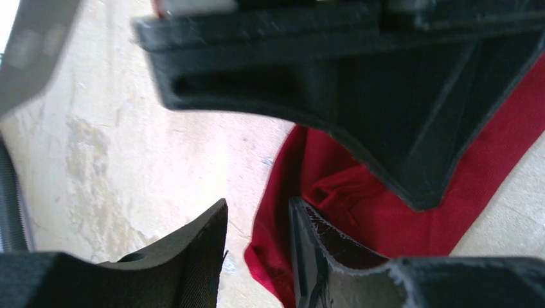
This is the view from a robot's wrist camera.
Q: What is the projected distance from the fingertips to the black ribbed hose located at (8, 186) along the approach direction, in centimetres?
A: The black ribbed hose located at (8, 186): 14.5 cm.
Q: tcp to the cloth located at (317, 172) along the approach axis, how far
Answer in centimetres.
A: 1.1 cm ahead.
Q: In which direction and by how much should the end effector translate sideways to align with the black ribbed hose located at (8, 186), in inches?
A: Maybe 14.4 in to the left.
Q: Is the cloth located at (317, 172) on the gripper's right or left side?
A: Right, no doubt.
